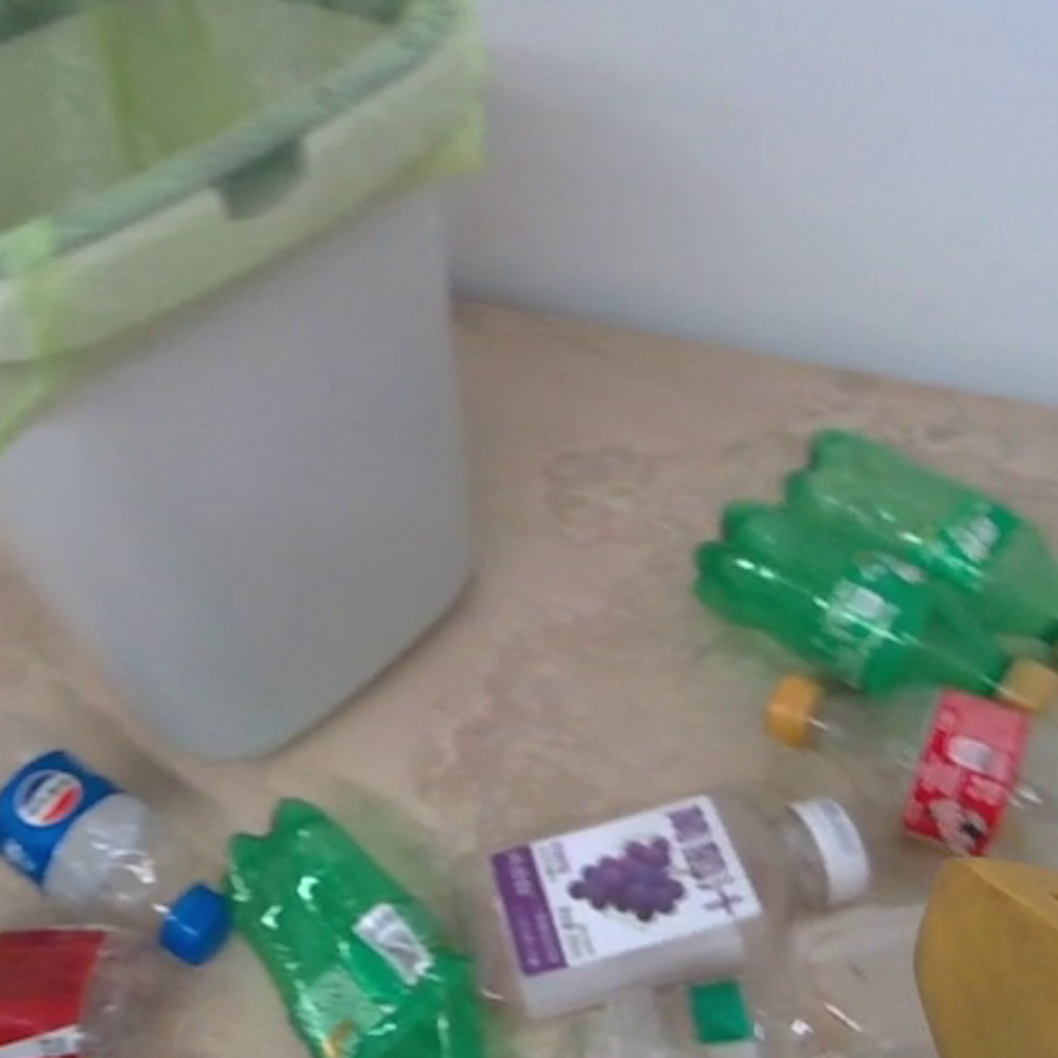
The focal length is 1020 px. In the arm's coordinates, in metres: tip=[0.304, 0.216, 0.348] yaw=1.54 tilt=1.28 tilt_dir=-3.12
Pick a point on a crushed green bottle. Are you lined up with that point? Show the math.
Crushed green bottle: at (351, 958)
Going straight down, the gripper lands: below the picture
Gap right in the picture ~ -0.076 m
Gap up in the picture ~ 0.126 m
Picture right, in the arm's axes = (cos(yaw), sin(yaw)) = (cos(1.54), sin(1.54)) = (0.031, 1.000)
Picture up, in the arm's axes = (-sin(yaw), cos(yaw)) = (-1.000, 0.031)
Move = gap right * picture right + gap up * picture up = -0.076 * (0.031, 1.000) + 0.126 * (-1.000, 0.031) = (-0.128, -0.072) m
Target = tip + move = (0.304, 0.216) + (-0.128, -0.072) = (0.176, 0.144) m
Distance to move = sqrt((-0.128)**2 + (-0.072)**2) = 0.147 m
Lined up (within 0.02 m)? 0.147 >= 0.02, so no
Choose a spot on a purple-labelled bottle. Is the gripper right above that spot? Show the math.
Purple-labelled bottle: at (647, 894)
Going straight down, the gripper lands: below the picture
Gap right in the picture ~ 0.040 m
Gap up in the picture ~ 0.142 m
Picture right, in the arm's axes = (cos(yaw), sin(yaw)) = (cos(1.54), sin(1.54)) = (0.031, 1.000)
Picture up, in the arm's axes = (-sin(yaw), cos(yaw)) = (-1.000, 0.031)
Move = gap right * picture right + gap up * picture up = 0.040 * (0.031, 1.000) + 0.142 * (-1.000, 0.031) = (-0.141, 0.044) m
Target = tip + move = (0.304, 0.216) + (-0.141, 0.044) = (0.163, 0.260) m
Distance to move = sqrt((-0.141)**2 + 0.044**2) = 0.148 m
Lined up (within 0.02 m)? 0.148 >= 0.02, so no
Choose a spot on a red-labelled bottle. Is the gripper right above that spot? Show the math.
Red-labelled bottle: at (964, 773)
Going straight down, the gripper lands: below the picture
Gap right in the picture ~ 0.164 m
Gap up in the picture ~ 0.172 m
Picture right, in the arm's axes = (cos(yaw), sin(yaw)) = (cos(1.54), sin(1.54)) = (0.031, 1.000)
Picture up, in the arm's axes = (-sin(yaw), cos(yaw)) = (-1.000, 0.031)
Move = gap right * picture right + gap up * picture up = 0.164 * (0.031, 1.000) + 0.172 * (-1.000, 0.031) = (-0.167, 0.169) m
Target = tip + move = (0.304, 0.216) + (-0.167, 0.169) = (0.137, 0.385) m
Distance to move = sqrt((-0.167)**2 + 0.169**2) = 0.238 m
Lined up (within 0.02 m)? 0.238 >= 0.02, so no
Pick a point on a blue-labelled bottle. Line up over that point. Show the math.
Blue-labelled bottle: at (81, 830)
Going straight down, the gripper lands: below the picture
Gap right in the picture ~ -0.194 m
Gap up in the picture ~ 0.180 m
Picture right, in the arm's axes = (cos(yaw), sin(yaw)) = (cos(1.54), sin(1.54)) = (0.031, 1.000)
Picture up, in the arm's axes = (-sin(yaw), cos(yaw)) = (-1.000, 0.031)
Move = gap right * picture right + gap up * picture up = -0.194 * (0.031, 1.000) + 0.180 * (-1.000, 0.031) = (-0.186, -0.188) m
Target = tip + move = (0.304, 0.216) + (-0.186, -0.188) = (0.118, 0.028) m
Distance to move = sqrt((-0.186)**2 + (-0.188)**2) = 0.264 m
Already lined up (within 0.02 m)? 0.264 >= 0.02, so no
